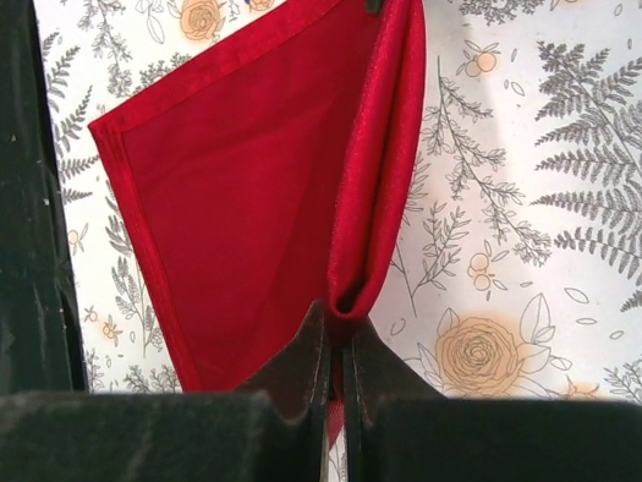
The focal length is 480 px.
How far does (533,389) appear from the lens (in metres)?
0.23

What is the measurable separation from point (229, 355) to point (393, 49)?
7.35 inches

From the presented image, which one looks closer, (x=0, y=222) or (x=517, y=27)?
(x=517, y=27)

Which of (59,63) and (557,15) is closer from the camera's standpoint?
(557,15)

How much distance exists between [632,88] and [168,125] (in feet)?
0.83

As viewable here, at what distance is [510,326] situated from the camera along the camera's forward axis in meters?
0.24

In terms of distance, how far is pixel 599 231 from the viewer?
23.0cm

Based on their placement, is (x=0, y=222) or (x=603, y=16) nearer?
(x=603, y=16)

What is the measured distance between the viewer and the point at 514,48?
24.5 cm

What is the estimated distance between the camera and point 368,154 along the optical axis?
0.462 ft

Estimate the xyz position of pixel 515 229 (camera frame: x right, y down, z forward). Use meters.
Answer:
(0.099, -0.006, 0.240)

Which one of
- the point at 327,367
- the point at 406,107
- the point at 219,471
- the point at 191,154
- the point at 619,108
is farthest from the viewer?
the point at 191,154

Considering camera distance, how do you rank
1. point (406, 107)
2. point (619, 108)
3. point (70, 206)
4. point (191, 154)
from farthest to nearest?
point (70, 206), point (191, 154), point (619, 108), point (406, 107)

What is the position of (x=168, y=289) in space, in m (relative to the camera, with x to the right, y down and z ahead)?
(-0.090, 0.029, 0.287)

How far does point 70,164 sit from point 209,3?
5.28 inches

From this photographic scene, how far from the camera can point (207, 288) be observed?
0.912 ft

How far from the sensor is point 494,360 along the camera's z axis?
0.24 meters

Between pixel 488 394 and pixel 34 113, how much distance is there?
1.083ft

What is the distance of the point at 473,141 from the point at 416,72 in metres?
0.10

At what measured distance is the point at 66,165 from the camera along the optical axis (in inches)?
12.38

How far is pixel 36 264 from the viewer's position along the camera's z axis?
318 millimetres

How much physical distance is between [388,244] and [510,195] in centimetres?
13.1

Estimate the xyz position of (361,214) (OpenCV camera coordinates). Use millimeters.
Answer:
(12, -7, 136)
